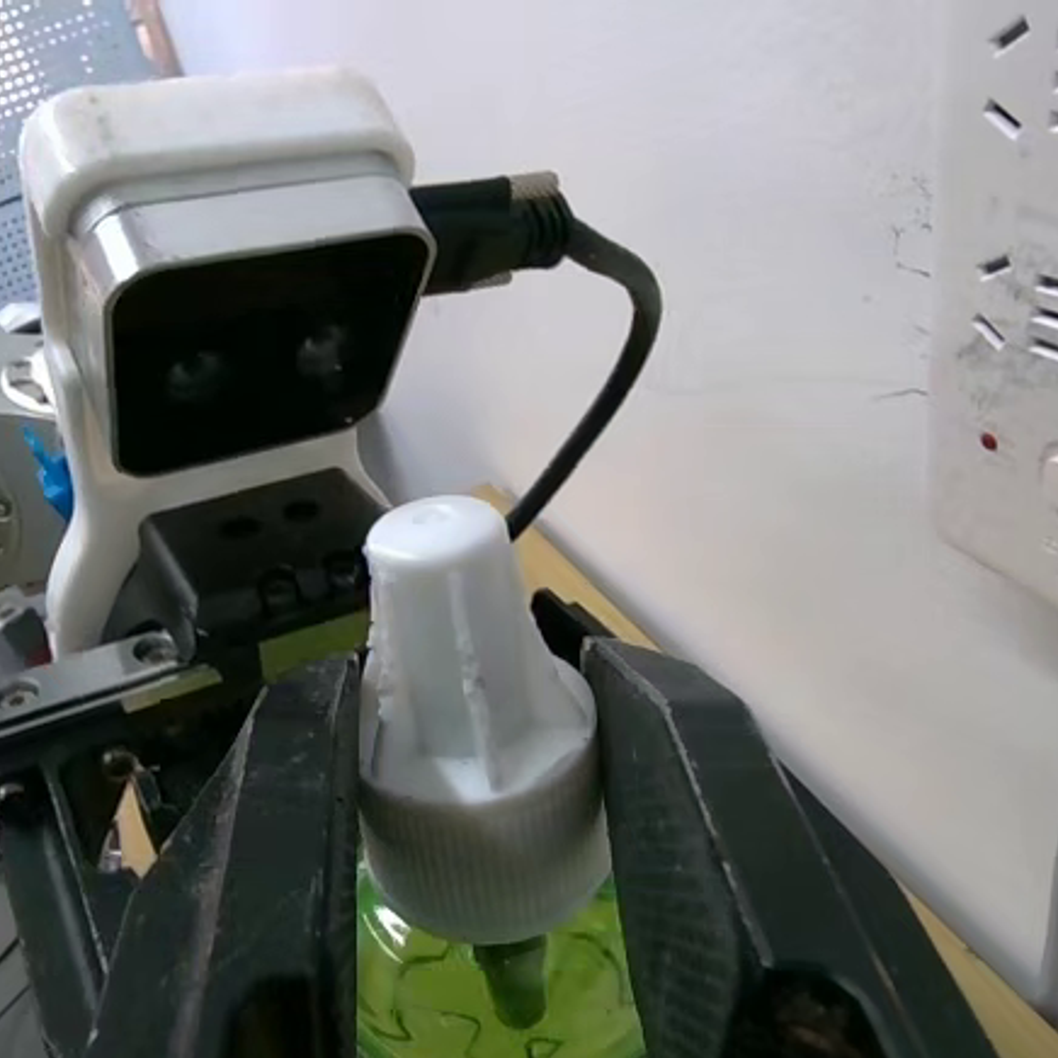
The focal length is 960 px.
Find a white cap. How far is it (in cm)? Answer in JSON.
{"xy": [481, 799], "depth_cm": 8.6}
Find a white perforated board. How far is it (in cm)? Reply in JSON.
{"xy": [1054, 180], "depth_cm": 18.9}
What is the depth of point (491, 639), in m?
0.087
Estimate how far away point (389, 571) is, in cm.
8.9
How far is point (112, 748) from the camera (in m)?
0.136
